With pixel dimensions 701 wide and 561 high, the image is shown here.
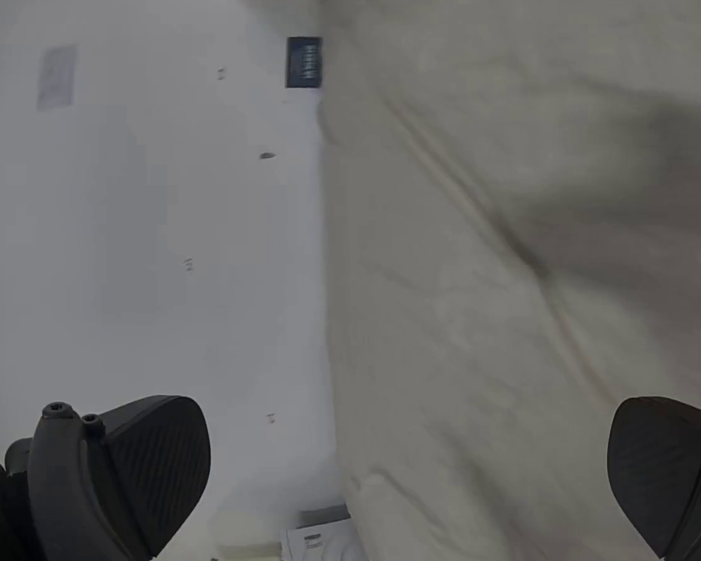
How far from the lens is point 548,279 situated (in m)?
0.199

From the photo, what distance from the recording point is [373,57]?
15.16 inches

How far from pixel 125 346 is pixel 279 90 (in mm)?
1065

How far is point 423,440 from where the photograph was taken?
0.453 meters

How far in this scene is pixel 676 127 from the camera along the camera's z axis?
97 mm

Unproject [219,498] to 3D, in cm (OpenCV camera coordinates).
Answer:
(-68.3, 109.9, 154.1)

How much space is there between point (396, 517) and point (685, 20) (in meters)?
0.909

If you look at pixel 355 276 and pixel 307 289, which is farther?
pixel 307 289

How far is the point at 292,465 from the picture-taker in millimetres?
1566

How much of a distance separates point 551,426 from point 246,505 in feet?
6.175

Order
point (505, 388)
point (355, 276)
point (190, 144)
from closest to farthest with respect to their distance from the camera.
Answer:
point (505, 388) → point (355, 276) → point (190, 144)

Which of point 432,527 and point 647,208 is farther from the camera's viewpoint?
point 432,527

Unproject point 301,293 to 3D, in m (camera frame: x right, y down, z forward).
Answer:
(-0.177, 0.047, 1.282)

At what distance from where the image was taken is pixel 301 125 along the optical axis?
1075 millimetres

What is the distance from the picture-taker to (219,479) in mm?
1499

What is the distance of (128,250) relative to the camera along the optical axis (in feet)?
3.528

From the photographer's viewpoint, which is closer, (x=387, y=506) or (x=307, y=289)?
(x=387, y=506)

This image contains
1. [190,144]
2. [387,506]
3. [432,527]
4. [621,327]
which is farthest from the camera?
[190,144]

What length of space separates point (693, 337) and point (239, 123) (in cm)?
117.2

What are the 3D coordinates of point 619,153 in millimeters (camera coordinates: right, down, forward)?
(129, -58, 130)

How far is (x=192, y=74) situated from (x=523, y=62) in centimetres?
109.8

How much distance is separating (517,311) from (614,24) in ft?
0.635

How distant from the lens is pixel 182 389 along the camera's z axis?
129.5 centimetres
